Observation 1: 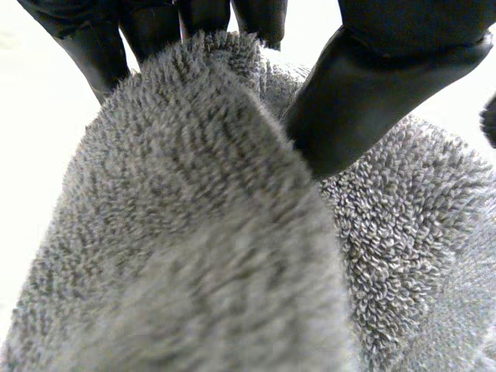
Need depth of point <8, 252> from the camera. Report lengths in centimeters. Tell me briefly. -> Looking through the camera, point <8, 252> is about 45.6 centimetres away.
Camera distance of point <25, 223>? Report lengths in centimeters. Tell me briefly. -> The range from the camera to point <25, 223> is 46.6 centimetres.
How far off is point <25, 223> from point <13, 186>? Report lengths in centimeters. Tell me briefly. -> The 3D distance between point <13, 186> and point <25, 223> comes to 5.9 centimetres.
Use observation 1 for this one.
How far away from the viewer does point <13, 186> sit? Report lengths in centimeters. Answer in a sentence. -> Relative to the camera, point <13, 186> sits at a depth of 45.7 centimetres.
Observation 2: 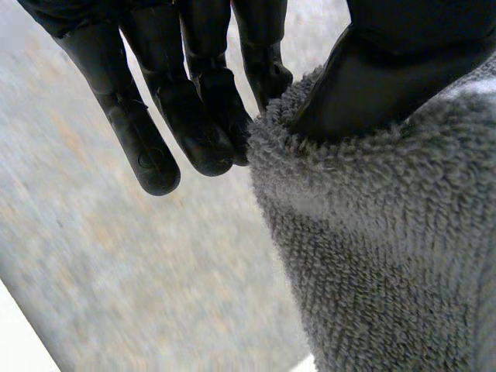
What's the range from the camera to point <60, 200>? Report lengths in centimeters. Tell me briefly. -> The camera is separated from point <60, 200> by 54.8 centimetres.
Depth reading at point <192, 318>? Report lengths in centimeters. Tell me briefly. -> The depth at point <192, 318> is 55.5 centimetres.
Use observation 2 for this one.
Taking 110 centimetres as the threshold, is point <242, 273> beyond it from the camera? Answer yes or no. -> No
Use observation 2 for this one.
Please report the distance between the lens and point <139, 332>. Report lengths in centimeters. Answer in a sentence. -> The estimated depth of point <139, 332> from the camera is 54.0 centimetres.
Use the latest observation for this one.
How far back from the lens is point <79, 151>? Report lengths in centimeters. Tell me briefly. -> Point <79, 151> appears at a camera distance of 56.3 centimetres.
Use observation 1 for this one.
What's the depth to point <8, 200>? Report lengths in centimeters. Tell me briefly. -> From the lens, point <8, 200> is about 45.4 centimetres away.
